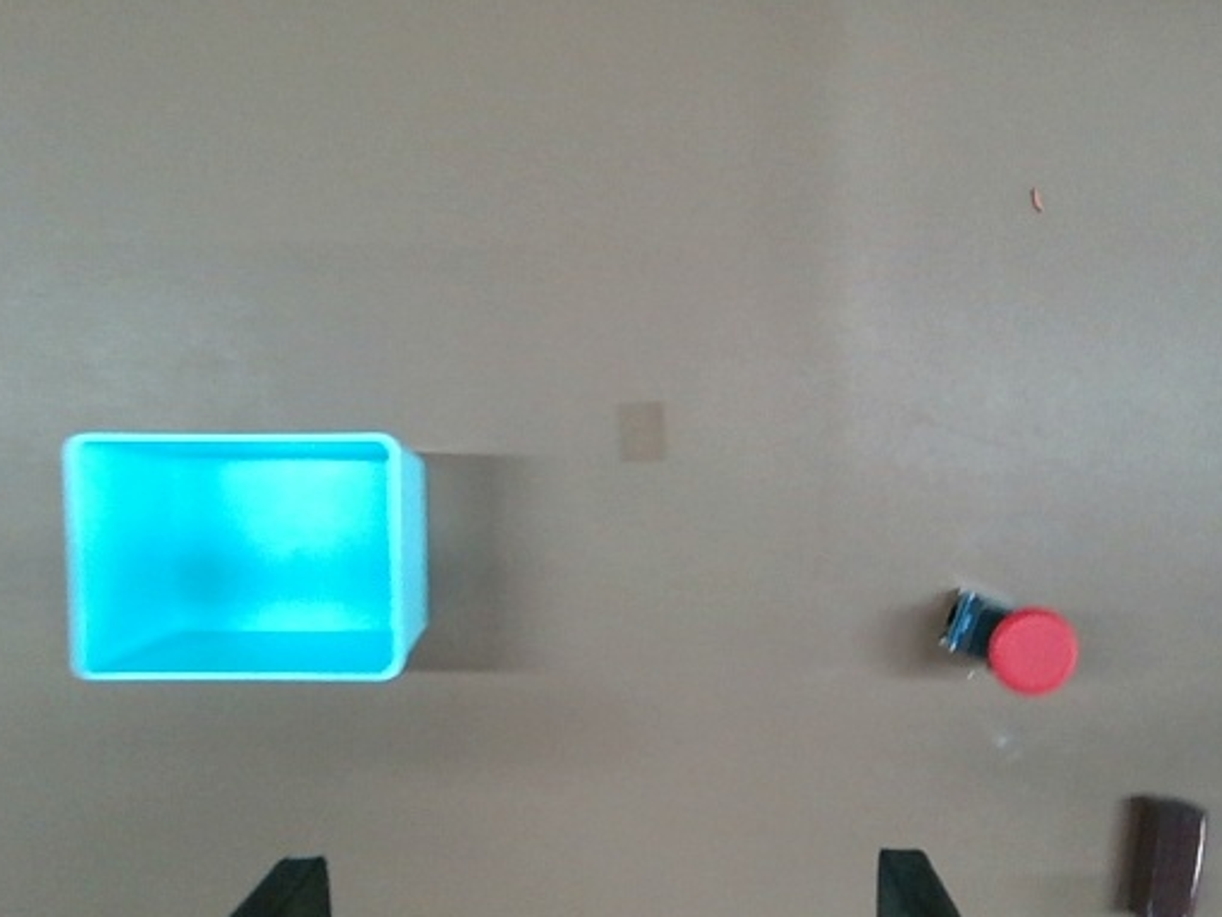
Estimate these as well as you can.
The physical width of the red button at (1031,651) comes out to 4 cm.
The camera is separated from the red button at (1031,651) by 41 cm.
